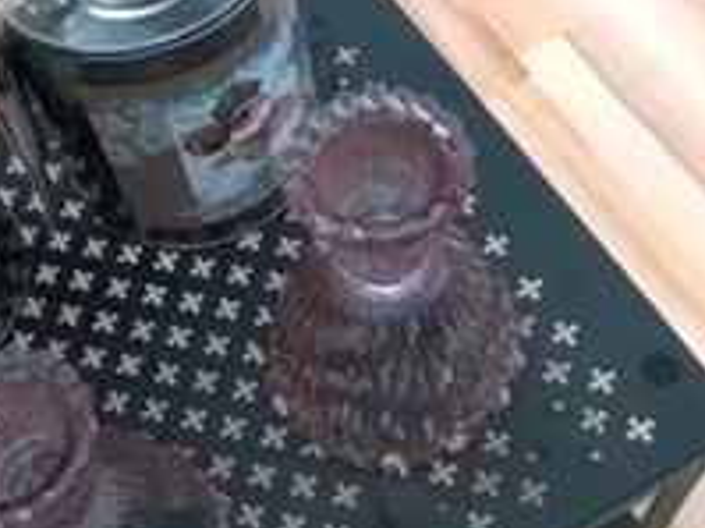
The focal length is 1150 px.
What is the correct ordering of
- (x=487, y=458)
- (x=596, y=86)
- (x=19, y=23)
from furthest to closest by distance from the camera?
(x=596, y=86)
(x=487, y=458)
(x=19, y=23)

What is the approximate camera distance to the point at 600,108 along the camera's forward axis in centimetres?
51.4

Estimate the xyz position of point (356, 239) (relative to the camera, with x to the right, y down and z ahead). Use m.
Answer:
(0.000, -0.004, 0.223)

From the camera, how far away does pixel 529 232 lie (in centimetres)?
33.2

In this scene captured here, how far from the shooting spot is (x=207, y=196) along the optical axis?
0.315 metres

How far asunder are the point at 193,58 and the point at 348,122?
0.049 m

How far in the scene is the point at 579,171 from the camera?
0.501m

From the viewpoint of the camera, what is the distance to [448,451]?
301 mm

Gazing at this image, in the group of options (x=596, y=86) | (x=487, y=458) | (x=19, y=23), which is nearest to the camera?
(x=19, y=23)

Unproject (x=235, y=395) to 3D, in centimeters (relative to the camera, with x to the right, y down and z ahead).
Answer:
(-3.3, 3.6, 31.3)

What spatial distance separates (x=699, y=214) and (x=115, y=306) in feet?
0.859

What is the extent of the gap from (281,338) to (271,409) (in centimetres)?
2.7

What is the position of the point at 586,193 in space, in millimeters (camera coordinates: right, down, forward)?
(94, -28, 495)

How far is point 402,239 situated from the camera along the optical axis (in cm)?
22.3

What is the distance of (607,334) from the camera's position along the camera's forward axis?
12.44 inches

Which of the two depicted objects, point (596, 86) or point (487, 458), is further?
point (596, 86)

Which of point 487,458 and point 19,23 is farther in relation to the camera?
point 487,458

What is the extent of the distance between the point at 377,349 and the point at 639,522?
16.6 cm

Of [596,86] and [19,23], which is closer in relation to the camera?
[19,23]

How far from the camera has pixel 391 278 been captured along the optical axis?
0.245 m

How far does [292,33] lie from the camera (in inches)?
11.65

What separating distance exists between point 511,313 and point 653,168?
21.1 centimetres
